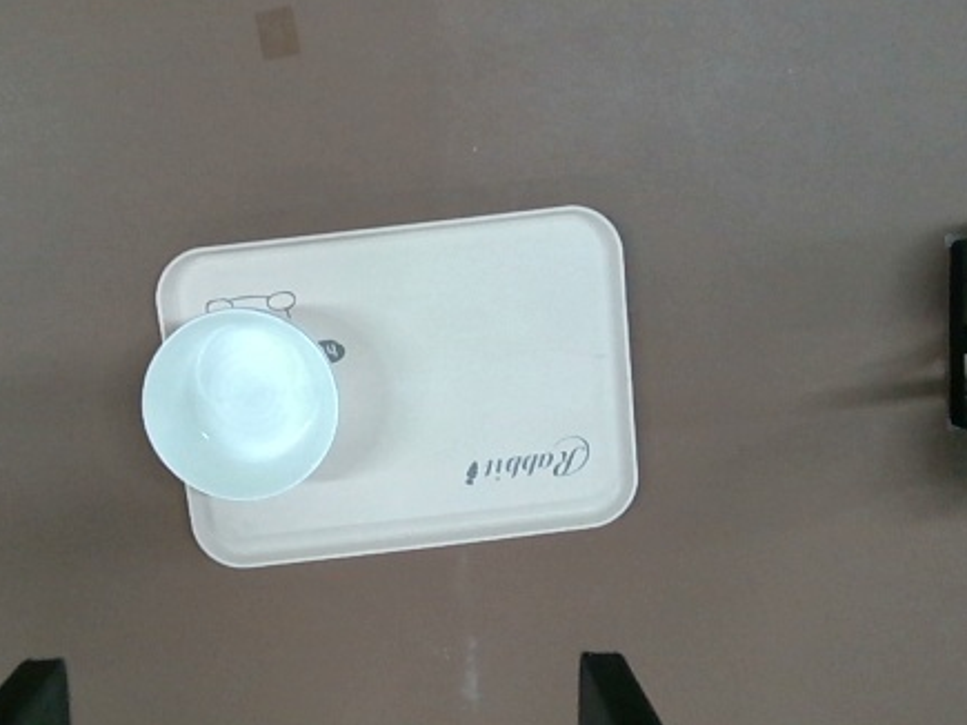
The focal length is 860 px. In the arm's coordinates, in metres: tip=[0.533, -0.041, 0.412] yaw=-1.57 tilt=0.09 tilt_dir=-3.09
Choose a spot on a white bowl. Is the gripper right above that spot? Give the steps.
White bowl: pixel (238, 390)
Spot straight below the gripper: (364, 325)
Offset right in the image ≈ -0.082 m
Offset up in the image ≈ -0.039 m
Image right, in the arm's axes = (cos(yaw), sin(yaw)) = (cos(-1.57), sin(-1.57)) = (0.001, -1.000)
Image up, in the arm's axes = (-sin(yaw), cos(yaw)) = (1.000, 0.001)
Move = offset right × image right + offset up × image up = -0.082 × (0.001, -1.000) + (-0.039) × (1.000, 0.001) = (-0.039, 0.082) m
Goal = tip + move = (0.533, -0.041) + (-0.039, 0.082) = (0.494, 0.041) m
Distance to move = √((-0.039)² + 0.082²) = 0.091 m
Lined up (within 0.02 m)? 0.091 ≥ 0.02, so no
